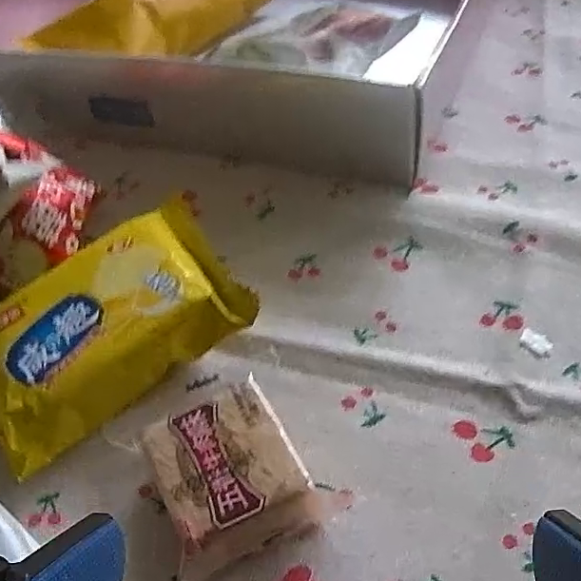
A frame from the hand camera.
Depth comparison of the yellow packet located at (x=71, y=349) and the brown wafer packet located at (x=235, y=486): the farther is the yellow packet.
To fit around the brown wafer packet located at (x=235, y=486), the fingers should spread 3 centimetres.
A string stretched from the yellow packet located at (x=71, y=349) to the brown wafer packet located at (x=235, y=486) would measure 7 centimetres.
